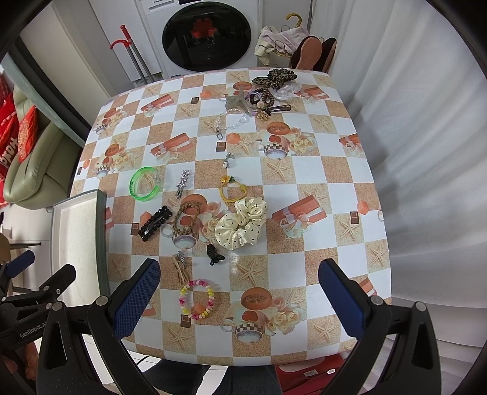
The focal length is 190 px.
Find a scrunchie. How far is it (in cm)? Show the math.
Position in the image: (237, 229)
Edges: (228, 249), (254, 197)
Size in pixels = √((254 − 228)² + (249 − 197)²) = 58 px
Real size ≈ 9.5 cm
Depth = focal length × real size ÷ size in pixels = 190 × 9.5 ÷ 58 = 31.1 cm
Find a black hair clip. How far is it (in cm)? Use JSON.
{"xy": [163, 214], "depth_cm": 33.8}
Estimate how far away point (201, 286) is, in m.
0.301
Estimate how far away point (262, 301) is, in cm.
28.8
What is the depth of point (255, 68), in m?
0.450
